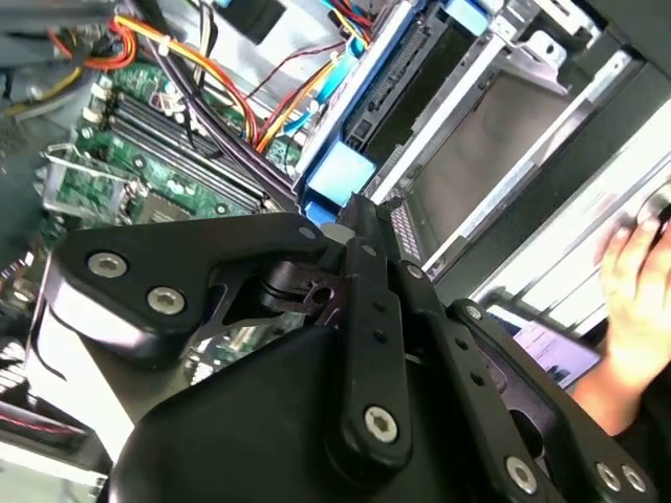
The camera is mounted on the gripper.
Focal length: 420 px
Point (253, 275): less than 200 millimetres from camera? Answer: Yes
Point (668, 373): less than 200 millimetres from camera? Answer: No
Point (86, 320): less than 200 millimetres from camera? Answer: Yes
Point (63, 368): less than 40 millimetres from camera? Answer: No
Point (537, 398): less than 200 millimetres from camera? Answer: Yes
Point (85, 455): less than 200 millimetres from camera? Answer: No
